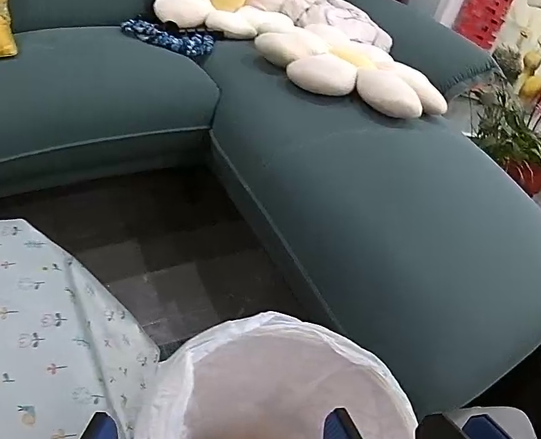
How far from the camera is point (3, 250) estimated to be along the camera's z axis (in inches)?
15.19

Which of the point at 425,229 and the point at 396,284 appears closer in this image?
the point at 396,284

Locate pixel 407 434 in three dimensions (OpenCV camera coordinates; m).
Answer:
(0.131, 0.189, 0.341)

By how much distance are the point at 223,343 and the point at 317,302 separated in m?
0.345

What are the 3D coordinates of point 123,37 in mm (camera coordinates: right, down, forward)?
(-353, -482, 980)

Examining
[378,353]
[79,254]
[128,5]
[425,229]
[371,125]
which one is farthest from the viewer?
[128,5]

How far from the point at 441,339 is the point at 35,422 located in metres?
0.516

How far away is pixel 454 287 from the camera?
0.613 metres

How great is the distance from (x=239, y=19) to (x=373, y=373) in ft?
3.724

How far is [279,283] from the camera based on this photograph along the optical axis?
105.6 cm

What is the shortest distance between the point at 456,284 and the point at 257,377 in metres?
0.377

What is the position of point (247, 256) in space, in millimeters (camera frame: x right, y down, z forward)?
(-60, 96, 1098)

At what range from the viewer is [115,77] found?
828 millimetres

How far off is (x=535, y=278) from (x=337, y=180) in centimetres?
44.4

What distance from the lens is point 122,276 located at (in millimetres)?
945

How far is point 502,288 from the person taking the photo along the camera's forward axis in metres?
0.662

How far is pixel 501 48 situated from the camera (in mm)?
1766

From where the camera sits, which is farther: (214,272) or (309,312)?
(214,272)

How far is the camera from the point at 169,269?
0.997 metres

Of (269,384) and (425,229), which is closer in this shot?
(269,384)

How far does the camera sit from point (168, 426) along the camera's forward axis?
268 millimetres

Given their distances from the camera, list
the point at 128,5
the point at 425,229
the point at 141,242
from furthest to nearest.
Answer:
the point at 128,5, the point at 141,242, the point at 425,229

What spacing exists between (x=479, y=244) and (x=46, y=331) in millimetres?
698
